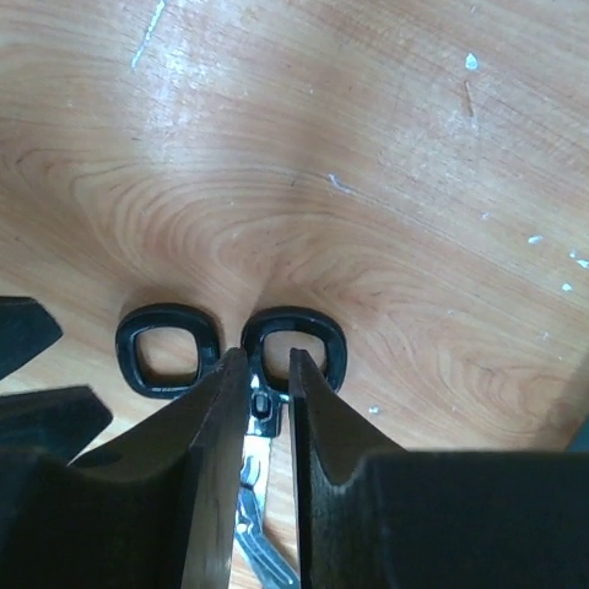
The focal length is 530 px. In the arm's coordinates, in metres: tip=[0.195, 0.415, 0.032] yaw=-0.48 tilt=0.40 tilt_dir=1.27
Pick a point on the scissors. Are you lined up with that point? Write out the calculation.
Scissors: pixel (176, 315)
Going straight down, the gripper lands at: (270, 345)
Offset right in the image ≈ -0.027 m
Offset up in the image ≈ 0.011 m
Image right, in the arm's axes = (cos(yaw), sin(yaw)) = (cos(-0.48), sin(-0.48)) = (0.887, -0.462)
Image up, in the arm's axes = (-sin(yaw), cos(yaw)) = (0.462, 0.887)
Move = offset right × image right + offset up × image up = -0.027 × (0.887, -0.462) + 0.011 × (0.462, 0.887) = (-0.019, 0.022) m
Goal = tip + move = (0.195, 0.415) + (-0.019, 0.022) = (0.176, 0.437) m
Length of the move = √((-0.019)² + 0.022²) = 0.029 m
Lined up (within 0.02 m)? 0.029 ≥ 0.02, so no
